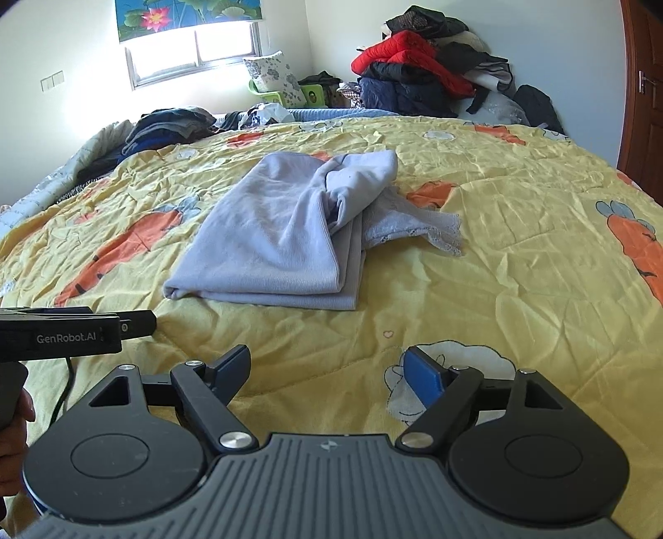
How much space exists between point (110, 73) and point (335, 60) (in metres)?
1.850

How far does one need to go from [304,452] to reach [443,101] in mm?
1655

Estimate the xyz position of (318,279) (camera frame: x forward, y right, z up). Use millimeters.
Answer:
(185, -5, -1)

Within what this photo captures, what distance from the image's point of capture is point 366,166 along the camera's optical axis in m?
0.289

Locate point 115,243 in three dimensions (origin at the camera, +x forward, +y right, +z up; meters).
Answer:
(0.316, -0.262, 0.043)

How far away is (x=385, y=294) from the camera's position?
19.5 centimetres

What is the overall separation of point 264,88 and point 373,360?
89.37 inches

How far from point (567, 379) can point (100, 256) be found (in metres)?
0.443

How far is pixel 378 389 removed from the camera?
0.146 m

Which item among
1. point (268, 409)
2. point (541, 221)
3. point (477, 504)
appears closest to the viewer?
point (477, 504)

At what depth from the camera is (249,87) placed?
1900mm

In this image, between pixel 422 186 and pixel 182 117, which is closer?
pixel 422 186

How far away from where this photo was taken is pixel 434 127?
22.38 inches

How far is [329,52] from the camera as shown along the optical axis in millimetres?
2215

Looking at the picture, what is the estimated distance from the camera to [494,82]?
120.8cm

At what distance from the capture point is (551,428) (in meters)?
0.050

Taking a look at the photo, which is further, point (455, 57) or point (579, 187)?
point (455, 57)

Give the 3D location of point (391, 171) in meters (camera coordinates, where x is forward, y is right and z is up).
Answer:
(0.261, 0.058, 0.095)

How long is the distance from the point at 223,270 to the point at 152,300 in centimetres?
7.4

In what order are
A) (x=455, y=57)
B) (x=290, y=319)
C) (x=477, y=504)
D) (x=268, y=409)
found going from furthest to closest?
1. (x=455, y=57)
2. (x=290, y=319)
3. (x=268, y=409)
4. (x=477, y=504)

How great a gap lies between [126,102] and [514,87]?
255.8 cm

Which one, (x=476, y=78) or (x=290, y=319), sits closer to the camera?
(x=290, y=319)

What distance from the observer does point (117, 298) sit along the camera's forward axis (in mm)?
231
